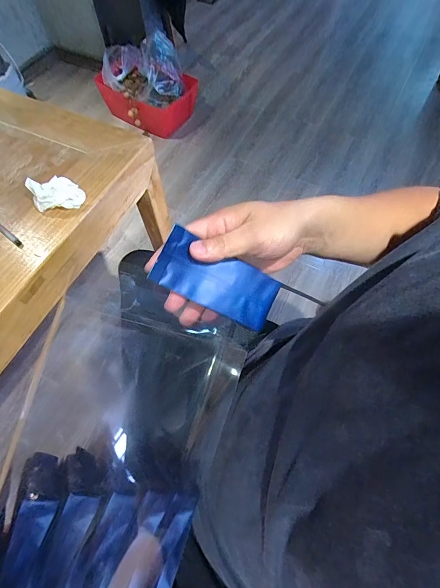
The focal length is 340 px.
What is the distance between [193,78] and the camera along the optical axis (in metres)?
1.868

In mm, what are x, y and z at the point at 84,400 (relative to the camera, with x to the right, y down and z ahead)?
(-472, 369, 1173)

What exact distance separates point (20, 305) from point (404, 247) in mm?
523

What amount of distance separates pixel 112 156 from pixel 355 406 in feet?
2.006

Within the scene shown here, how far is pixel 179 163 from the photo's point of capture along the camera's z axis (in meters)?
1.707

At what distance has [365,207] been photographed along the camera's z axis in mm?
371

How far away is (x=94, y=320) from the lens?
4.472 feet

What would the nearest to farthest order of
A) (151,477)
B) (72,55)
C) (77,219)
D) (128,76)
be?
(151,477) < (77,219) < (128,76) < (72,55)

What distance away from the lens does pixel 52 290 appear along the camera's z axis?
570mm

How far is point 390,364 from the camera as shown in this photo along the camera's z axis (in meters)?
0.214

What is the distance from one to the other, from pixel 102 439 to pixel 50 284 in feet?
2.403

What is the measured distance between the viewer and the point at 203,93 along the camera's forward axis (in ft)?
6.624

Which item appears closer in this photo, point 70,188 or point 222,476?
point 222,476

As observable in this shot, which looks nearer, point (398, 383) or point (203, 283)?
point (398, 383)

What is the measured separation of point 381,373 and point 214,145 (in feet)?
6.249

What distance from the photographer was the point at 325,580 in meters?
0.203

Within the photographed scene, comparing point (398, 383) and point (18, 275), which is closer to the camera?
point (398, 383)

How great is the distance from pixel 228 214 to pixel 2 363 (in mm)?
450

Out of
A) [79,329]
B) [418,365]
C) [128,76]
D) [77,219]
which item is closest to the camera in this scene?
[418,365]

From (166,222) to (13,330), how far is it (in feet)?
1.511

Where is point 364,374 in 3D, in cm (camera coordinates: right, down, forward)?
(9.8, 5.5, 22.9)

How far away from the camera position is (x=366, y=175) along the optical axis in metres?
1.741

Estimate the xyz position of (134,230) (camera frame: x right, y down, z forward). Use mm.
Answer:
(-374, -275, 1475)
